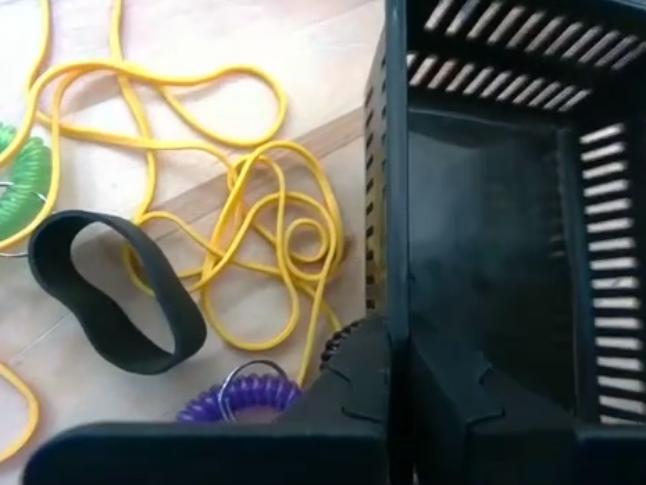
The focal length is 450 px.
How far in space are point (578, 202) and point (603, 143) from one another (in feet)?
0.08

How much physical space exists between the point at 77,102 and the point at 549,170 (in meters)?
0.18

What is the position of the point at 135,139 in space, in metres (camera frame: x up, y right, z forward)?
(0.036, -0.065, 0.161)

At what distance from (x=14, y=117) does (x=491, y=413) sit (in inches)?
6.75

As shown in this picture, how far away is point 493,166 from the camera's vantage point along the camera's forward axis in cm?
18.1

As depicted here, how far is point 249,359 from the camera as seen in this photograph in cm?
14.9

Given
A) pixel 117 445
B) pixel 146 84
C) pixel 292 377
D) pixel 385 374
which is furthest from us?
pixel 146 84

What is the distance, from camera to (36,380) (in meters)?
0.14

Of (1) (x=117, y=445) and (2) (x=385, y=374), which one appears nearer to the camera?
(1) (x=117, y=445)

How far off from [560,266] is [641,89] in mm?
73

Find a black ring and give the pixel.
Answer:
(116, 289)

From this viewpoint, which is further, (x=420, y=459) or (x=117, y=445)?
(x=420, y=459)

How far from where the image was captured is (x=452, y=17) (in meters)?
0.15

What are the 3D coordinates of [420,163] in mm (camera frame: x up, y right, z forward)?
(31, 38, 176)

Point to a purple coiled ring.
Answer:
(254, 399)

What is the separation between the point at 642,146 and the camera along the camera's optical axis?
15.8 cm

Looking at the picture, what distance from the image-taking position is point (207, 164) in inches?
6.58

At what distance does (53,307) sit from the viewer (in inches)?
5.58

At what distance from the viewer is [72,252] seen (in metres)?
0.15

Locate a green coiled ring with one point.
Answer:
(29,168)
